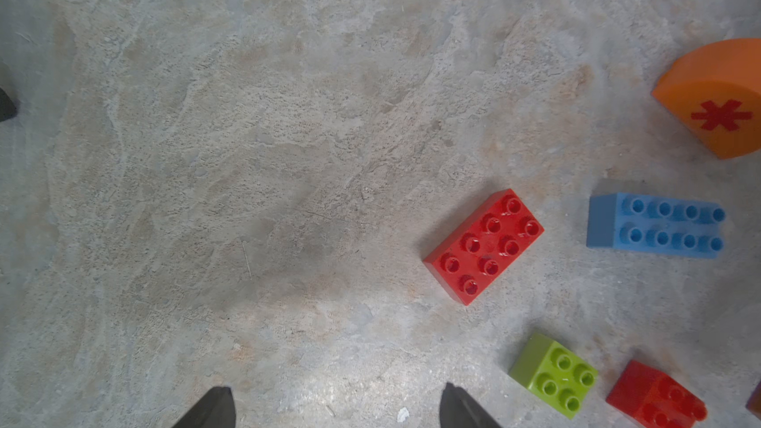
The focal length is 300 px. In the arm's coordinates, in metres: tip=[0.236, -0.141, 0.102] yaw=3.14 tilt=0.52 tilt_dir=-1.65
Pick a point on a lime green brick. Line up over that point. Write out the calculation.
Lime green brick: at (550, 371)
Going straight down, the gripper lands at: (333, 322)
Gap right in the image ≈ 0.126 m
Gap up in the image ≈ -0.024 m
Image right, in the arm's axes = (cos(yaw), sin(yaw)) = (cos(3.14), sin(3.14)) = (-1.000, 0.002)
Image up, in the arm's axes = (-sin(yaw), cos(yaw)) = (-0.002, -1.000)
Move = gap right · image right + gap up · image up = 0.126 · (-1.000, 0.002) + (-0.024) · (-0.002, -1.000) = (-0.126, 0.024) m
Target = tip + move = (0.236, -0.141) + (-0.126, 0.024) = (0.110, -0.117) m
Distance to move = √((-0.126)² + 0.024²) = 0.128 m
Lined up before the move (within 0.02 m)? 0.128 ≥ 0.02, so no
